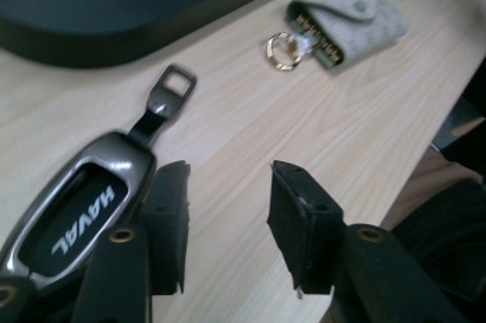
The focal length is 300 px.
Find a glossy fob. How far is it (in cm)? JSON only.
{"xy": [88, 199], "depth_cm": 14.4}
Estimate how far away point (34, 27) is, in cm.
14.8
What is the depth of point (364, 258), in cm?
6.3
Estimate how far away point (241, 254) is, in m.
0.167
